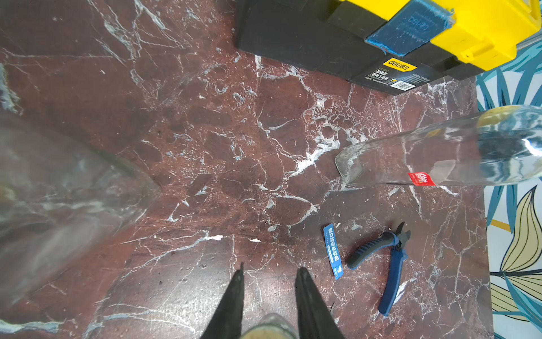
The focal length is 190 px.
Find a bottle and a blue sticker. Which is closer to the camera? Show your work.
Bottle: at (484, 147), depth ≈ 16.2 cm
Blue sticker: at (332, 249), depth ≈ 30.4 cm
Depths: 16.2 < 30.4
Closer to the camera: bottle
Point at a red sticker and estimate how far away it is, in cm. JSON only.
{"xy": [420, 178], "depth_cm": 21.1}
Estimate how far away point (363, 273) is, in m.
0.326
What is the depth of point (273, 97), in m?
0.283
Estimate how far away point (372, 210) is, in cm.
34.5
